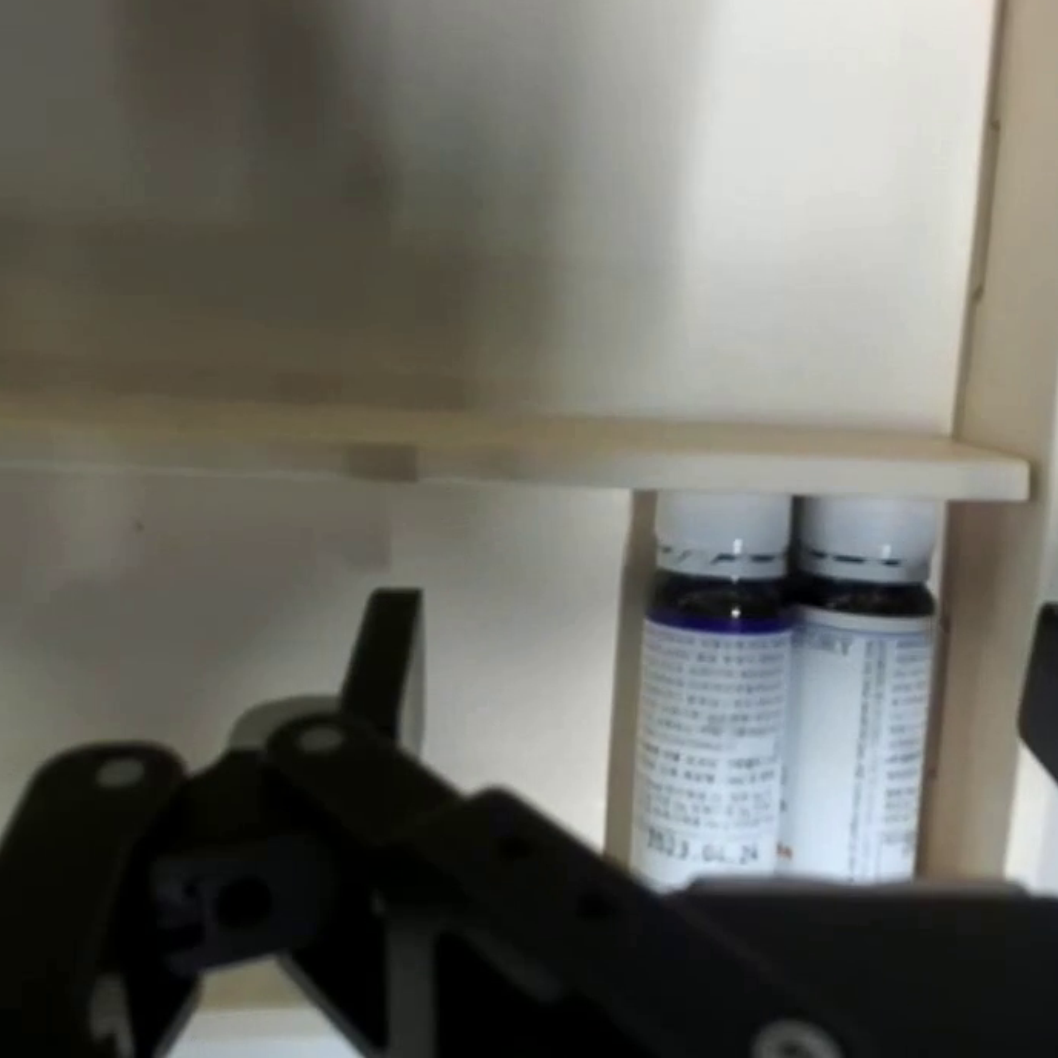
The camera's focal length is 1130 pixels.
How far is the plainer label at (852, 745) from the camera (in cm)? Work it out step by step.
Physical size ≈ 2.1 cm
Edge pixels: (796, 742), (923, 750)
Apparent size = √((923 - 796)² + (750 - 742)²) = 127 px
Depth = focal length × physical size / apparent size = 1130 × 2.1 / 127 = 18.7 cm
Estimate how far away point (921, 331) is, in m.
0.19
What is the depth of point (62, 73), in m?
0.17
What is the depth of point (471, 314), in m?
0.18
